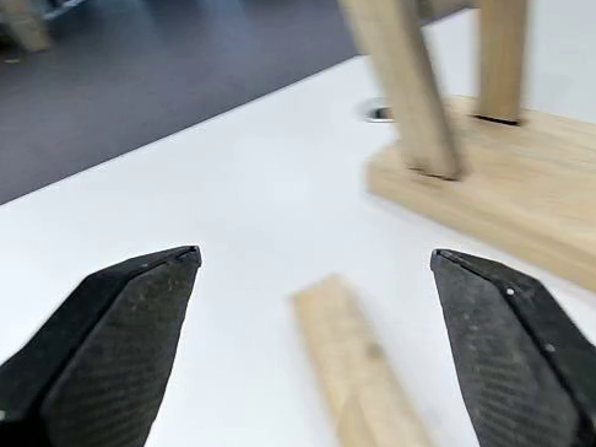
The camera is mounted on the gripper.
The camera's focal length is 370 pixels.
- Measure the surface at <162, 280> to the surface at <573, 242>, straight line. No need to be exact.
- roughly 22 centimeters
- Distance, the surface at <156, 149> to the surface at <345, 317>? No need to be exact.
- It's about 32 centimeters.
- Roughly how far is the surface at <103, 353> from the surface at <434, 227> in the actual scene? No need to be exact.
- Looks like 24 centimeters.
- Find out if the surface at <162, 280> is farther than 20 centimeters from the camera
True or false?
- false
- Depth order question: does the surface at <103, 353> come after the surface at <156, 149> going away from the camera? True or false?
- false
